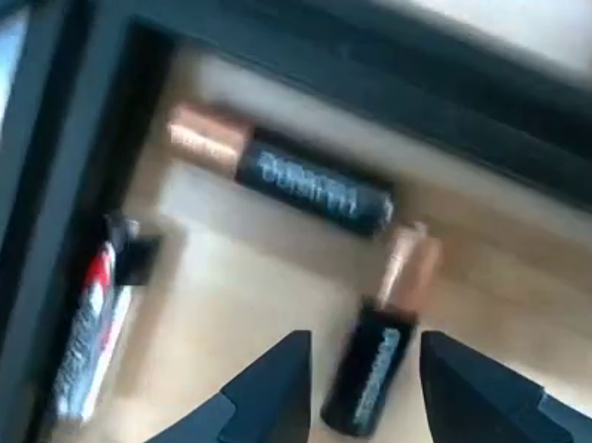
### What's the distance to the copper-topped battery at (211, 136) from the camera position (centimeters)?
Approximately 10.4 cm.

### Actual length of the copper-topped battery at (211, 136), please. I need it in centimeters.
It's about 1.8 cm long.

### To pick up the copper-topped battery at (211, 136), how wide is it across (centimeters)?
Roughly 1.2 cm.

